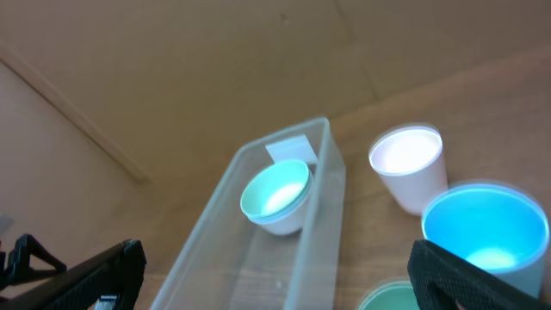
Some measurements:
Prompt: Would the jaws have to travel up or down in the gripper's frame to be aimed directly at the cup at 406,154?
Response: To aim directly at the cup at 406,154, the end effector must shift, in its own frame, down.

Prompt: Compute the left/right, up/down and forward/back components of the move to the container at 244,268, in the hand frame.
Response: From the current fingertip position, the container at 244,268 is reached by moving 4.6 cm left, 26.4 cm down and 24.3 cm forward.

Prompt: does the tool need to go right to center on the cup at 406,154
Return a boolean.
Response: true

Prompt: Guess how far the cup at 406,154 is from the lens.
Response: The cup at 406,154 sits 34.1 cm from the camera.

